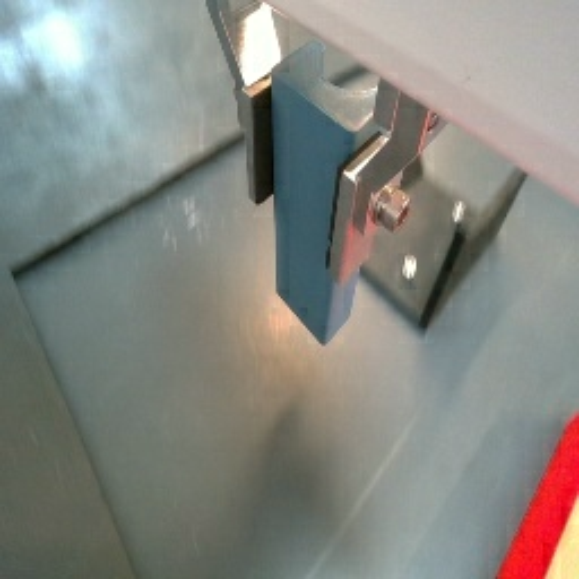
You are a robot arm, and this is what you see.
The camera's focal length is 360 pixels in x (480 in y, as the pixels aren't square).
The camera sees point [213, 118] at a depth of 0.339 m.
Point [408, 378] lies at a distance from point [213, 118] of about 0.248 m.
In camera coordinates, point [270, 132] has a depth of 0.143 m.
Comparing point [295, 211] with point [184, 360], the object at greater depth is point [184, 360].
